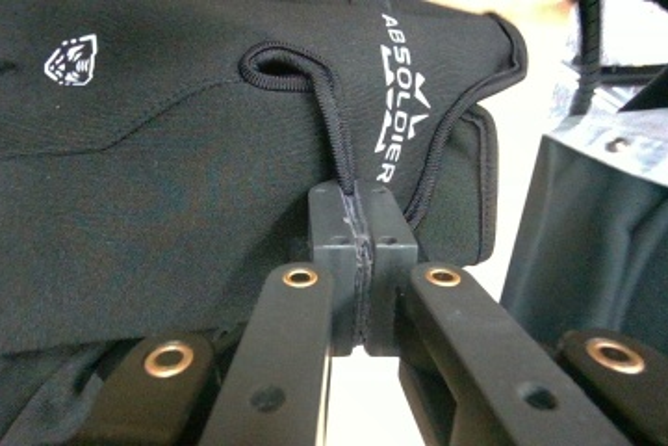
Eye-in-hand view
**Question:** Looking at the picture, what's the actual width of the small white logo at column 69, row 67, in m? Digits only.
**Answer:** 0.013

